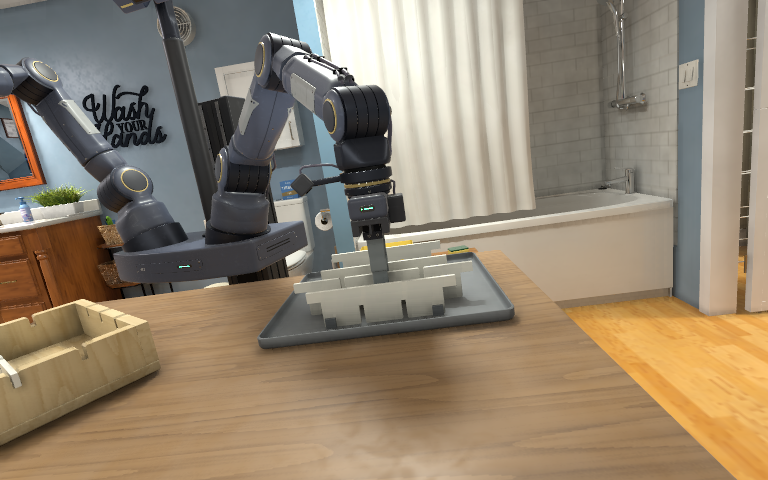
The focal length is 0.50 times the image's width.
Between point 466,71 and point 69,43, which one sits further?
point 69,43

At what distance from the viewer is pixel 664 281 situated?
2.178m

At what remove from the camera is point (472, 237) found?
2169 millimetres

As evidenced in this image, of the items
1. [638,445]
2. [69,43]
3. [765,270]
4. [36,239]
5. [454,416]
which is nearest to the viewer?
[638,445]

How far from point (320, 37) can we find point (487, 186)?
1.141 meters

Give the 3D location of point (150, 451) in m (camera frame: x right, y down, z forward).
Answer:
(-0.197, 0.179, 0.336)

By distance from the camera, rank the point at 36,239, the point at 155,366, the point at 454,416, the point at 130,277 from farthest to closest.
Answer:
the point at 36,239 > the point at 130,277 > the point at 155,366 > the point at 454,416

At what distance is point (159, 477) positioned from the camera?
30.4 cm

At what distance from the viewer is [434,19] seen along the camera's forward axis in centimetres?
199.4

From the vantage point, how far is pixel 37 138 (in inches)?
112.89

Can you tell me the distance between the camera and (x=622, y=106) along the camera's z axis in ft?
8.018

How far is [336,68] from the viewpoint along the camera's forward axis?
1.843ft

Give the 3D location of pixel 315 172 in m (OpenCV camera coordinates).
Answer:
(-0.489, -0.482, 2.840)

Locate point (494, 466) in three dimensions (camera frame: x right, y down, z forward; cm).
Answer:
(7.4, 15.2, 26.7)

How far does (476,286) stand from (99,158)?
104.7cm

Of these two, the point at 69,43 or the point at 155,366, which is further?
the point at 69,43

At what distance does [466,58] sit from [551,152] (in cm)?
107.8

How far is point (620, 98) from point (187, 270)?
2.617 meters

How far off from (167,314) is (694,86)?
2319 mm

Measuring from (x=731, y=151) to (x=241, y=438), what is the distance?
2.275 metres

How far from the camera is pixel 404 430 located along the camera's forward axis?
315 millimetres

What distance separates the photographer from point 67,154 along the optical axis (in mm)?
2883

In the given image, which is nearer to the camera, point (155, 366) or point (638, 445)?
point (638, 445)
